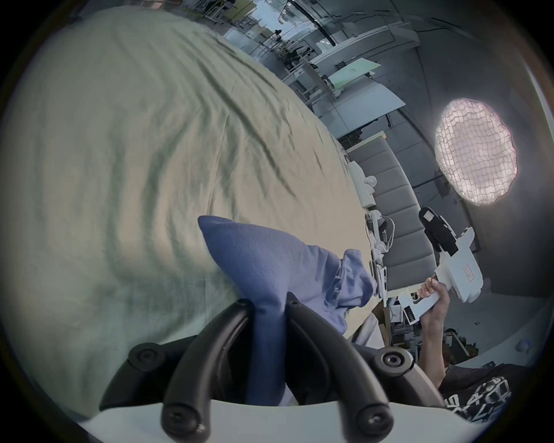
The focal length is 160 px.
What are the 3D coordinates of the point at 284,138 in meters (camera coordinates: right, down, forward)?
(0.018, -0.208, 0.374)

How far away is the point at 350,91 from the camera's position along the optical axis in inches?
108.38

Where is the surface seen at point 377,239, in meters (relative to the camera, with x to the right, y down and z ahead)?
(0.560, 0.096, 0.798)

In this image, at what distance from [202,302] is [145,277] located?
55 mm

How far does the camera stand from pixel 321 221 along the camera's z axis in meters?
0.373

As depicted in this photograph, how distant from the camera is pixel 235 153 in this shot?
22.6cm

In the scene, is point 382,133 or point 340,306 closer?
point 340,306

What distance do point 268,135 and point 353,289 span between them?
1.200 ft

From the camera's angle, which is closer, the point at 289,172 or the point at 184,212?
the point at 184,212

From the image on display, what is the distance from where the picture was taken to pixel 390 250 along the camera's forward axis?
0.863 meters

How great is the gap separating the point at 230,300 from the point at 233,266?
0.073m

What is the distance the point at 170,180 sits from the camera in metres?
0.140

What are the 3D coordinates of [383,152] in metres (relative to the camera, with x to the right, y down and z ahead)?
(0.820, -0.538, 1.016)

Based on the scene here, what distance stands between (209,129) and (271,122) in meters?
0.213

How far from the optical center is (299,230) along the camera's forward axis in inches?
11.33

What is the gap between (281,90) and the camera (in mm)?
567

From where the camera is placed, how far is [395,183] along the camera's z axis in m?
0.919

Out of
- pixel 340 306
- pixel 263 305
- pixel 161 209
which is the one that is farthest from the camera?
pixel 340 306

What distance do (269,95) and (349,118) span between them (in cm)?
301.4

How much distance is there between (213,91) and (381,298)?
100.0 centimetres

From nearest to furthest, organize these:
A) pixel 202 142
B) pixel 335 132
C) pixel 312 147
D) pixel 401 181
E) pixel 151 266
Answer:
pixel 151 266 < pixel 202 142 < pixel 312 147 < pixel 401 181 < pixel 335 132

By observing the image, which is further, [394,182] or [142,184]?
[394,182]

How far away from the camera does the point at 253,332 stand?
0.077 meters
